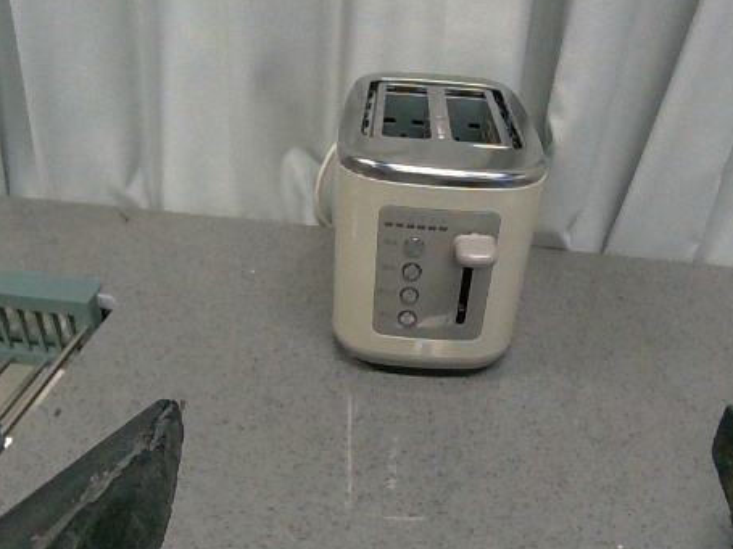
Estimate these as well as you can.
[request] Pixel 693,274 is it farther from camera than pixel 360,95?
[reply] yes
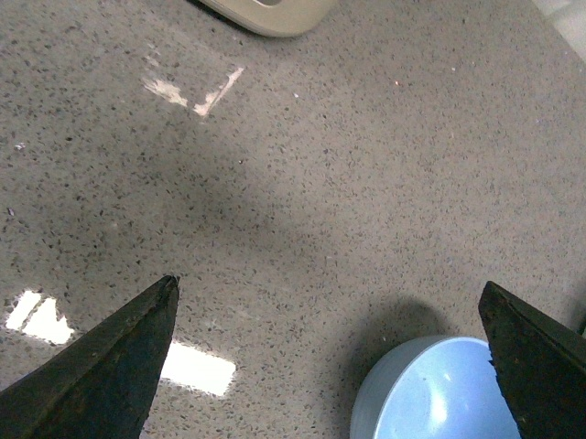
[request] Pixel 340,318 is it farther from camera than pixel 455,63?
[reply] no
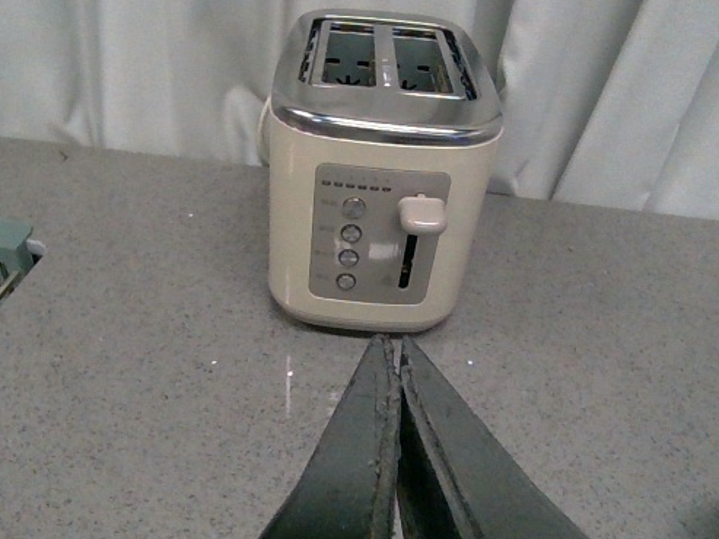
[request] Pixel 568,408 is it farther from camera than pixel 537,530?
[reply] yes
